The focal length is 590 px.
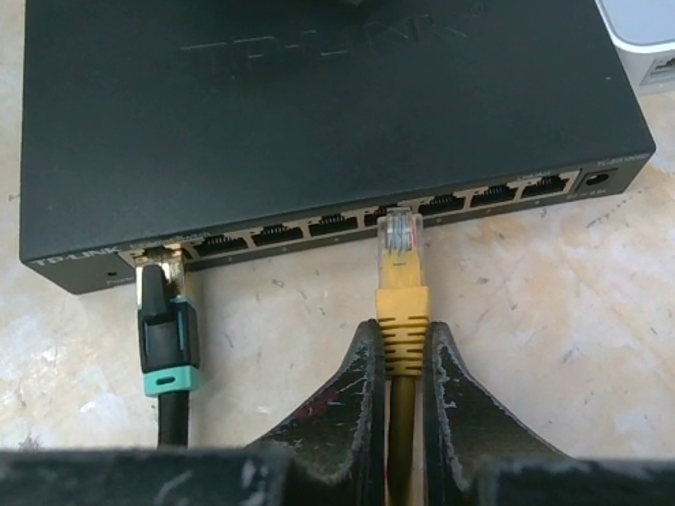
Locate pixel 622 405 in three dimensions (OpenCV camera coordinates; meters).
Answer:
(0.074, 0.040, 0.144)

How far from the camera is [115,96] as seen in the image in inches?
6.37

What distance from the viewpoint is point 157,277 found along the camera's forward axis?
0.492 feet

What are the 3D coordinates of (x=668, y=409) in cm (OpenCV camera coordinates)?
(8.6, 4.1, 14.2)

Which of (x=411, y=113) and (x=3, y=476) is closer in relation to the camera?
(x=3, y=476)

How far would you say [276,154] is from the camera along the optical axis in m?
0.152

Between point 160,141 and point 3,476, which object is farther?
point 160,141

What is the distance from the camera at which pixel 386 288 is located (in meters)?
0.144

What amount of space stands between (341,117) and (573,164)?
61 millimetres

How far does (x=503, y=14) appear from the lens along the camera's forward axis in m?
0.163

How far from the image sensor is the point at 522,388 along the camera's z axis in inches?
5.84

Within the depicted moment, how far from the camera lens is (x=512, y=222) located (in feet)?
0.545

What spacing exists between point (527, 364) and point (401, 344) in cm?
4.0

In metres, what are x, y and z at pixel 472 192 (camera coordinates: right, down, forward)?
(0.035, -0.016, 0.150)

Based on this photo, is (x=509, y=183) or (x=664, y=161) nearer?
(x=509, y=183)

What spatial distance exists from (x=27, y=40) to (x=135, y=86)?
34mm

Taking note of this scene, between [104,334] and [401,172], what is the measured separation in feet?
0.291

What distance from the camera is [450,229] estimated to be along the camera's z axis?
0.167 m

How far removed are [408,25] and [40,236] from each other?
10.8cm

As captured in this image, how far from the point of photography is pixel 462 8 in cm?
16.4

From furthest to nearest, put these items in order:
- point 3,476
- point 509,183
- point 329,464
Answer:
point 509,183 > point 329,464 > point 3,476

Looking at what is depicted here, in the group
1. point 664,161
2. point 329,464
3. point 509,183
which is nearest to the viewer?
point 329,464

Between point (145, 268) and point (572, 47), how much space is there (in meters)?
0.127
